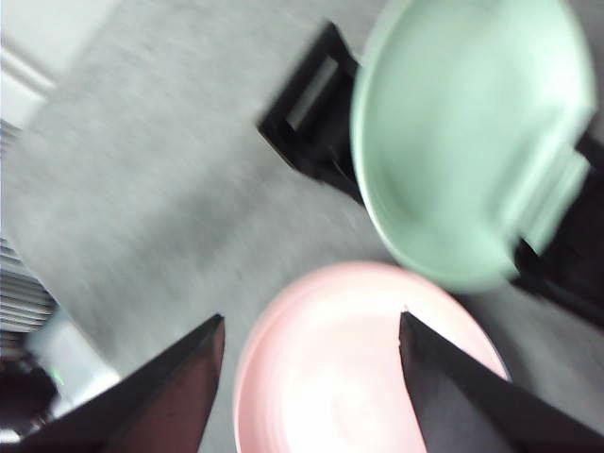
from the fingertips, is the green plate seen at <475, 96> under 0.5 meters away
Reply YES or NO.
YES
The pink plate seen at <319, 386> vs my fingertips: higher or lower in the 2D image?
lower
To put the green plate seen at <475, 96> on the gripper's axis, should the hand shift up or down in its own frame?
up
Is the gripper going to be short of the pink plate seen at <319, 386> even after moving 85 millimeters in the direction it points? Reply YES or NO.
YES
